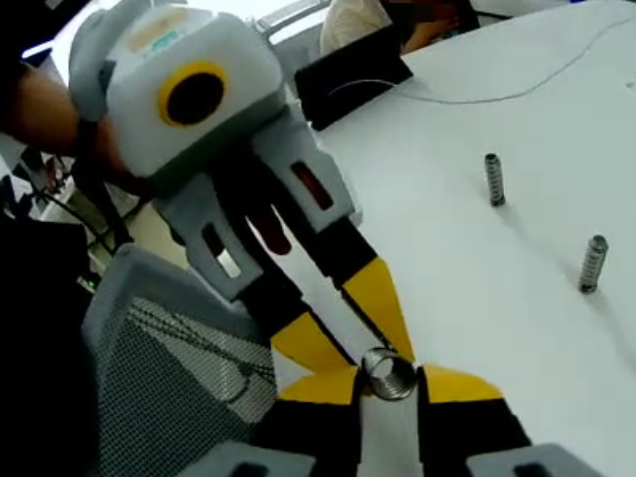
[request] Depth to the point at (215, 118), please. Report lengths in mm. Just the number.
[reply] 122
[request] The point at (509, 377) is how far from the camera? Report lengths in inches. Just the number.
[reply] 7.7
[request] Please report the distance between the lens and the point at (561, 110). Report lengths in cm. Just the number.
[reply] 33.6
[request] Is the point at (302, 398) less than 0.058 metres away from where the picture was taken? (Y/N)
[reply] N.
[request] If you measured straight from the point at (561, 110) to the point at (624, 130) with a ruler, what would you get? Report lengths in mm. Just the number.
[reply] 95
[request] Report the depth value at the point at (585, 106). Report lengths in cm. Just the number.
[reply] 31.9
